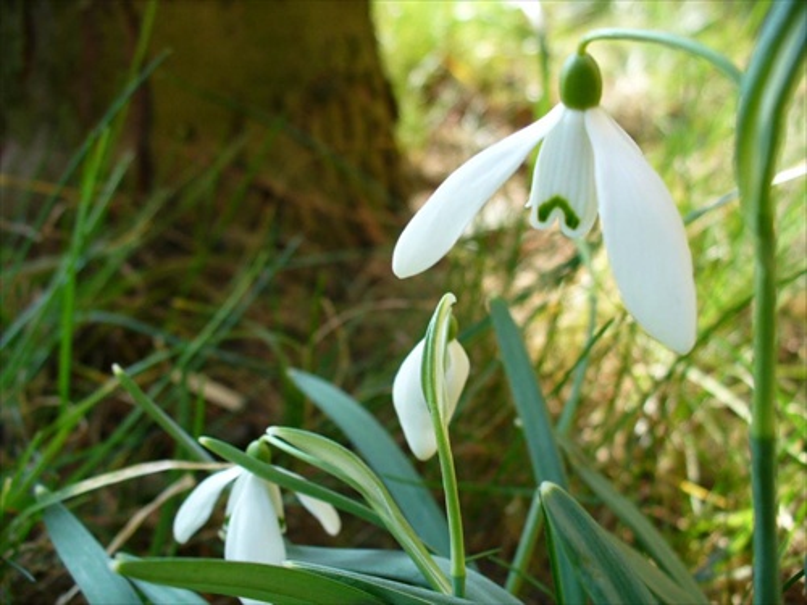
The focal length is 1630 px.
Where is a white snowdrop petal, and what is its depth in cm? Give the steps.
Position in the image: (644, 237)
Opposite edges: (599, 108), (683, 350)
Size in the image = sqrt((683 - 599)**2 + (350 - 108)**2) = 256 px
Actual size ~ 2.6 cm
Distance = focal length * actual size / size in the image = 1630 * 2.6 / 256 = 16.6 cm
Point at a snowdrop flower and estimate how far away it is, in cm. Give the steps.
Position in the image: (577, 202)
Opposite edges: (473, 157), (689, 257)
Size in the image = sqrt((689 - 473)**2 + (257 - 157)**2) = 238 px
Actual size ~ 2.5 cm
Distance = focal length * actual size / size in the image = 1630 * 2.5 / 238 = 17.1 cm
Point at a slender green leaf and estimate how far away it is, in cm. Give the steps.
Position in the image: (380, 457)
Opposite edges: (299, 370), (447, 552)
Size in the image = sqrt((447 - 299)**2 + (552 - 370)**2) = 235 px
Actual size ~ 3.5 cm
Distance = focal length * actual size / size in the image = 1630 * 3.5 / 235 = 24.3 cm
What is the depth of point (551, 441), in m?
0.227
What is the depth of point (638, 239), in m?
0.164
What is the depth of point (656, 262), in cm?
16.2
